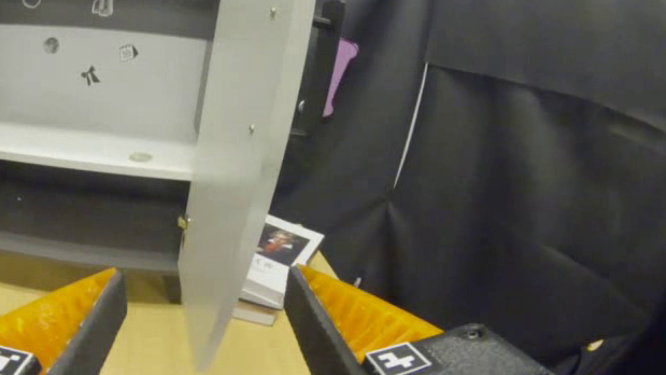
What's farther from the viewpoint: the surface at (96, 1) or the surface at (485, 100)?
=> The surface at (485, 100)
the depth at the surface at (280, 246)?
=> Around 77.0 centimeters
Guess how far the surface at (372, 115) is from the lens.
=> Around 120.2 centimeters
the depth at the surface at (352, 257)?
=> Around 149.7 centimeters
